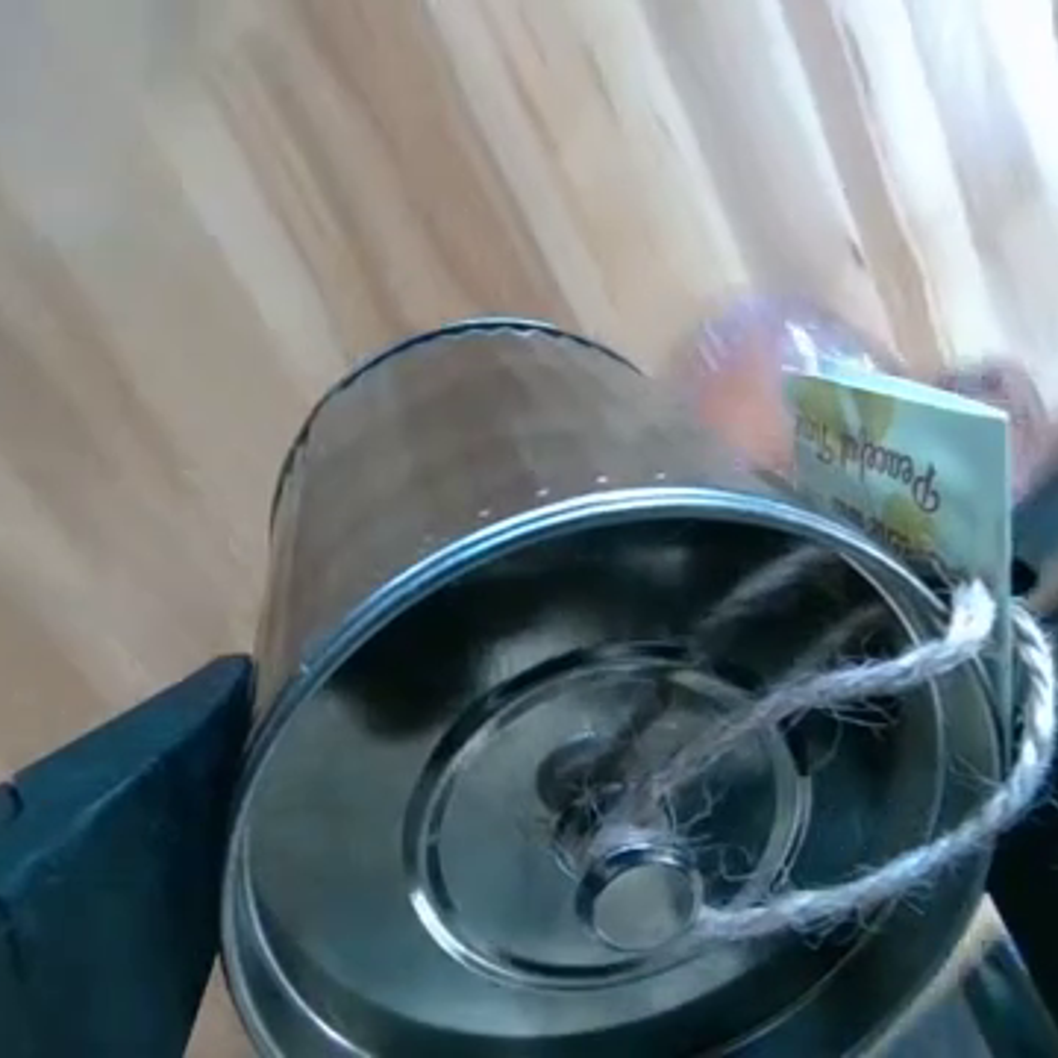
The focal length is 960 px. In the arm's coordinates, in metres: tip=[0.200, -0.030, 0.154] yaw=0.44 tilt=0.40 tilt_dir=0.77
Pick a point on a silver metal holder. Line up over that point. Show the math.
Silver metal holder: at (618, 736)
Where the gripper would land: (623, 691)
Gap right in the picture ~ -0.010 m
Gap up in the picture ~ 0.005 m, ignoring height (the point only appears below the landing spot because of the viewpoint)
Picture right, in the arm's axes = (cos(yaw), sin(yaw)) = (cos(0.44), sin(0.44)) = (0.905, 0.426)
Picture up, in the arm's axes = (-sin(yaw), cos(yaw)) = (-0.426, 0.905)
Move = gap right * picture right + gap up * picture up = -0.010 * (0.905, 0.426) + 0.005 * (-0.426, 0.905) = (-0.011, 0.000) m
Goal = tip + move = (0.200, -0.030) + (-0.011, 0.000) = (0.189, -0.030) m
Distance to move = sqrt((-0.011)**2 + 0.000**2) = 0.011 m
Lined up before moving (within 0.02 m)? 0.011 < 0.02, so yes
